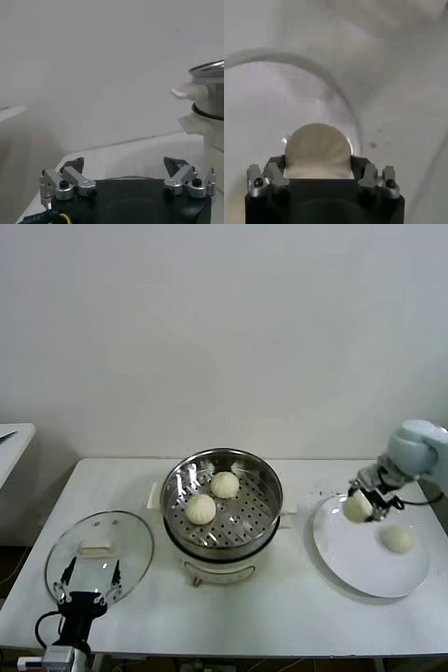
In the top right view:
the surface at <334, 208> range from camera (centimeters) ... 12.9
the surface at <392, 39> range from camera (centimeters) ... 39.5
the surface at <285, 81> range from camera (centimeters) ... 31.7
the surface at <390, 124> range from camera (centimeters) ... 41.6
